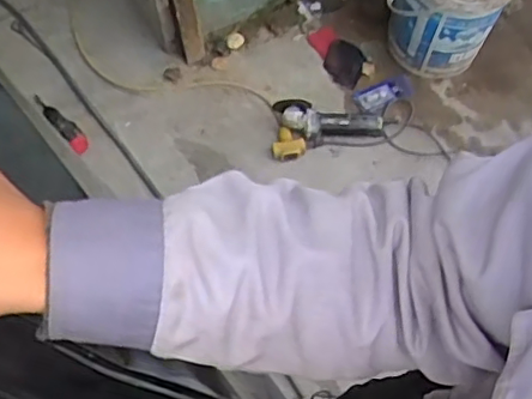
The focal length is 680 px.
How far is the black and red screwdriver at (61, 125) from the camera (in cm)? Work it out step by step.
Opposite edges: (35, 95), (86, 152)
Actual size parallel to the image plane ≈ 18.4 cm
Size in pixels = sqrt((86 - 35)^2 + (152 - 95)^2) = 76 px
Distance = focal length * actual size / size in pixels = 680 * 18.4 / 76 = 164.6 cm
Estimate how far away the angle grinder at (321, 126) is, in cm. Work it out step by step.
Opposite edges: (278, 131), (383, 131)
Actual size parallel to the image plane ≈ 26.1 cm
Size in pixels = 383 - 278 = 105 px
Distance = focal length * actual size / size in pixels = 680 * 26.1 / 105 = 169.0 cm
